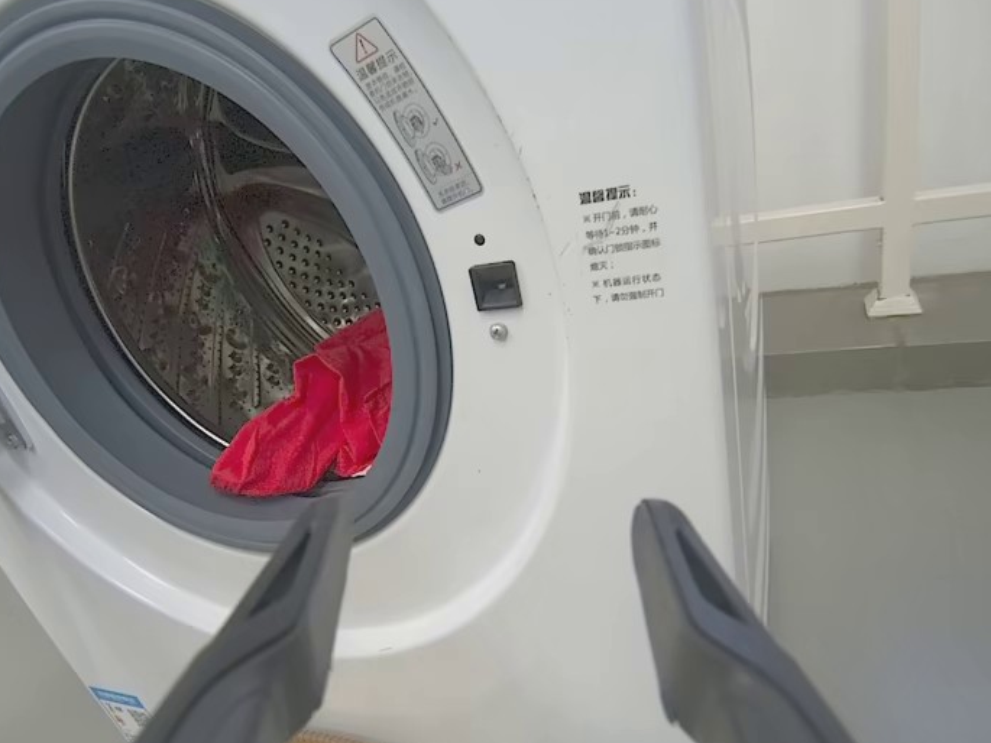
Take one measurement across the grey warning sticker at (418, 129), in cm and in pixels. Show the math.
True span: about 8.0 cm
Opposite edges: (352, 29), (465, 200)
Apparent span = sqrt((465 - 352)^2 + (200 - 29)^2) = 205 px
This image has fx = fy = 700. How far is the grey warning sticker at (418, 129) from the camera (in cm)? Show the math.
Depth = focal length * true span / apparent span = 700 * 8.0 / 205 = 27.3 cm
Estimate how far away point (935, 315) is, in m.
0.920
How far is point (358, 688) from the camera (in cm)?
47.5
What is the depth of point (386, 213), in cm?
31.1
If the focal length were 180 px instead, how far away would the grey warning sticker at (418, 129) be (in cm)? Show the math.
Depth = focal length * true span / apparent span = 180 * 8.0 / 205 = 7.0 cm
